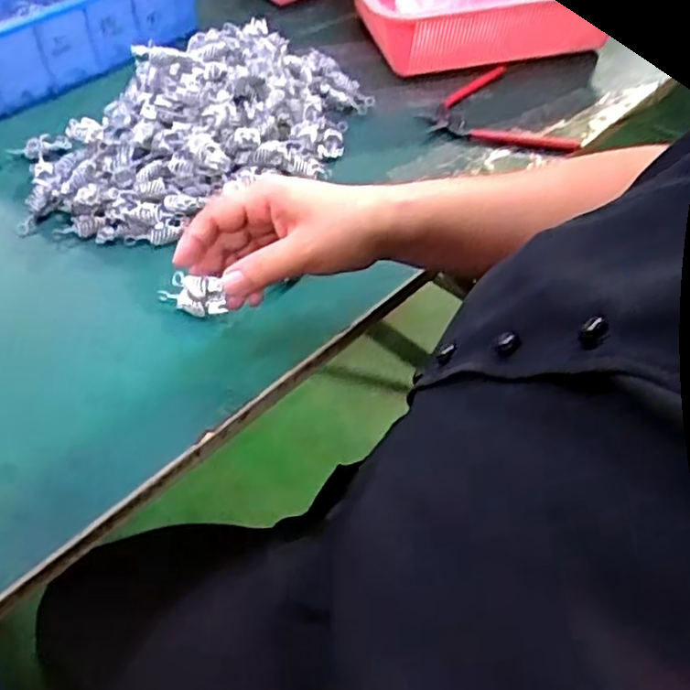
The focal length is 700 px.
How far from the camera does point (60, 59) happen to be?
0.711 m

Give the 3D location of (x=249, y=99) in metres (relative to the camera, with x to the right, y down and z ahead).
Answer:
(-0.088, -0.227, 0.651)

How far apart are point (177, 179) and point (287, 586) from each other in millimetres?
343

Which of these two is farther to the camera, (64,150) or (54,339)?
(64,150)

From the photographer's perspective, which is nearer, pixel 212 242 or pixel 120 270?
pixel 212 242

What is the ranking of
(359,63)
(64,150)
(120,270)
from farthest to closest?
1. (359,63)
2. (64,150)
3. (120,270)

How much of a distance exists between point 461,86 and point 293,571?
523 mm

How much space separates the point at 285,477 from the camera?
115.9 centimetres

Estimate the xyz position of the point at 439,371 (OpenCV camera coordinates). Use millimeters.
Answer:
(45, 13, 333)

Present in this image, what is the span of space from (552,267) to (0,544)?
1.191 ft

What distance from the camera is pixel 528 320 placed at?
11.13 inches

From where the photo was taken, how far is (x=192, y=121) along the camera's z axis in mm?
610

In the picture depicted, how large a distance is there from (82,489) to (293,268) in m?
0.195

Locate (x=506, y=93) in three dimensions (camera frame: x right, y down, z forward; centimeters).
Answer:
(16.7, -26.0, 73.0)

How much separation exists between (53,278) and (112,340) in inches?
3.38

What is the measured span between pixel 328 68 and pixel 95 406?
453 millimetres

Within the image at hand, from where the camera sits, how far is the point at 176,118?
61.2 centimetres

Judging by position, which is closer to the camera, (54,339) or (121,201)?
(54,339)

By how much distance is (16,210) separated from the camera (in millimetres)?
600

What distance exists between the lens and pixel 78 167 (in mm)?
575

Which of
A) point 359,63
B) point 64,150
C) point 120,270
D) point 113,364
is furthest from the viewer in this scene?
point 359,63

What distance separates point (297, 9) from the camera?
0.878 meters

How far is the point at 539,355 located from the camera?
0.879 ft
